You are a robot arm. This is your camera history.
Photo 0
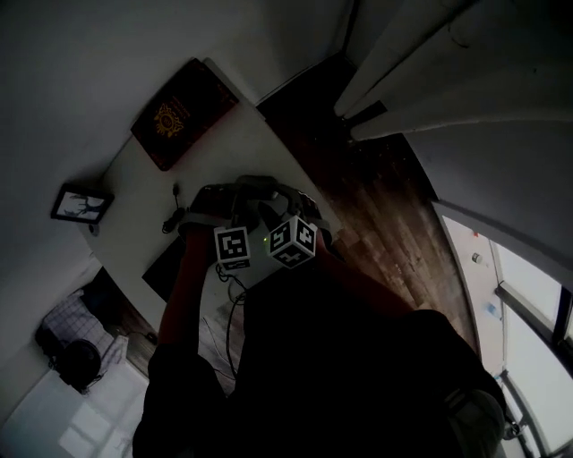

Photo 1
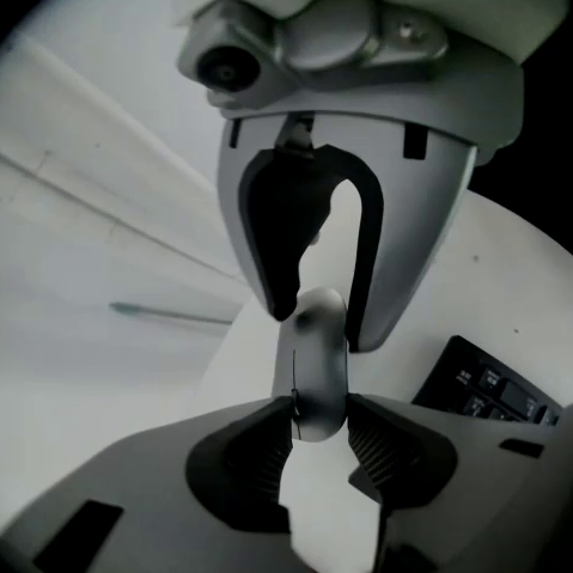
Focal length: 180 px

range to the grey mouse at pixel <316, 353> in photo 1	11 cm
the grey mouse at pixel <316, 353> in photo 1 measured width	4 cm
